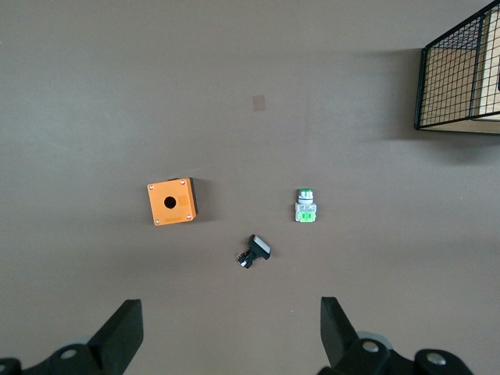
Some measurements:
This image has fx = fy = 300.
Q: What is the distance between the camera and the orange box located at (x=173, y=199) in centimetres?
A: 55.2 cm
Q: What lateral correction lines the TCP up with the orange box in centimetres?
A: left 13.5 cm
Q: Tool frame: the orange box's up/down offset from the tool axis in centimetres?
A: up 1.2 cm
